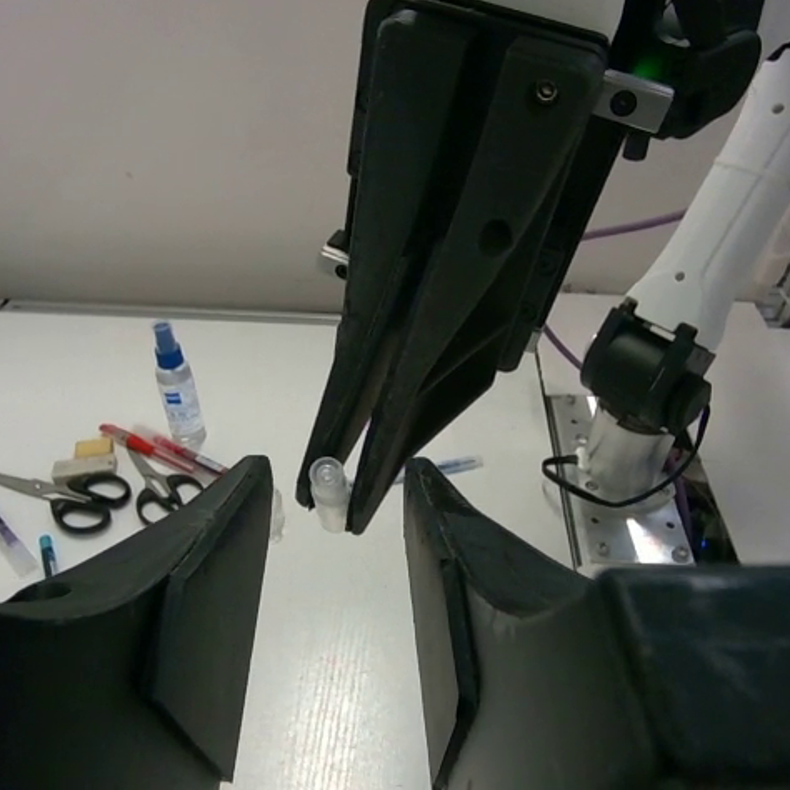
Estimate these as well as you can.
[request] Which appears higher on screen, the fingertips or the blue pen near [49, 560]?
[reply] the fingertips
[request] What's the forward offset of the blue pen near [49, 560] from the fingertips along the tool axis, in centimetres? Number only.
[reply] 14.2
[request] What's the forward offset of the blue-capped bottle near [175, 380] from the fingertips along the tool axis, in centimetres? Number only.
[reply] 28.8
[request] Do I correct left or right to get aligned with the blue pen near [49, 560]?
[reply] left
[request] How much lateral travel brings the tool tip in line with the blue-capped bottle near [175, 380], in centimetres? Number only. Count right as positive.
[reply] -15.4
